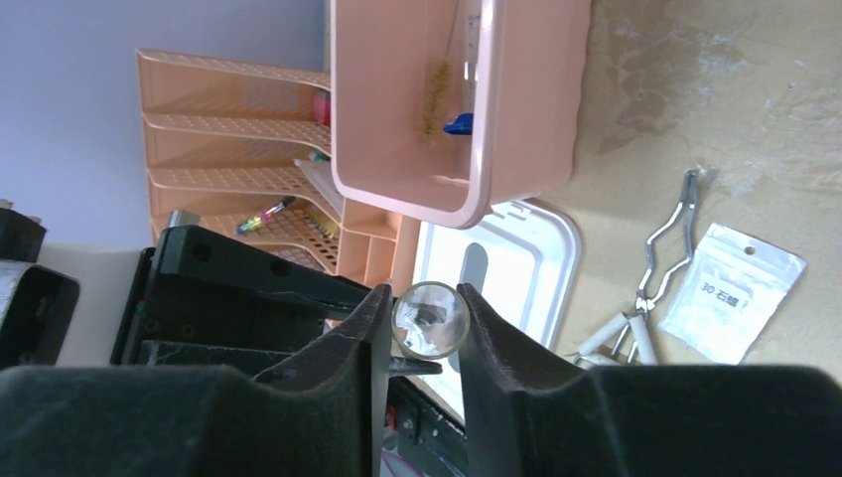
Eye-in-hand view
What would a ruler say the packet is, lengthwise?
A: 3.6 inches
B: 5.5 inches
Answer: A
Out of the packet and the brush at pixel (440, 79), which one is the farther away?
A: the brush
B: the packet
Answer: A
